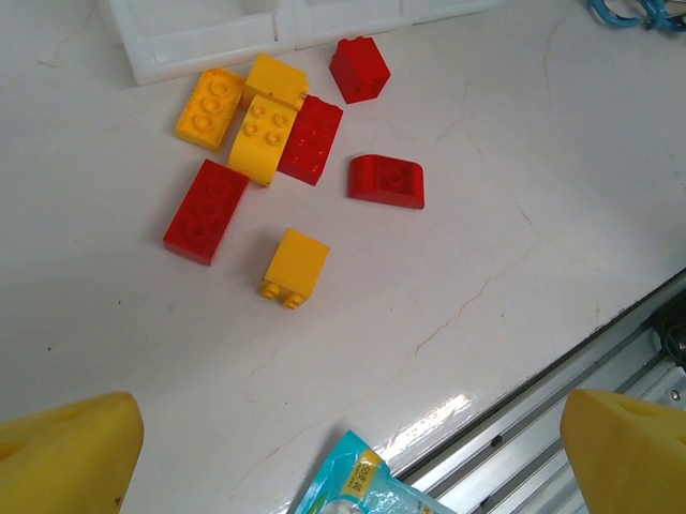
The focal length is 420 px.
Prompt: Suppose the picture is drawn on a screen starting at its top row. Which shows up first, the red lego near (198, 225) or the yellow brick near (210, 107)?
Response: the yellow brick

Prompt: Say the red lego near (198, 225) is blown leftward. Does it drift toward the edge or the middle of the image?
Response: the edge

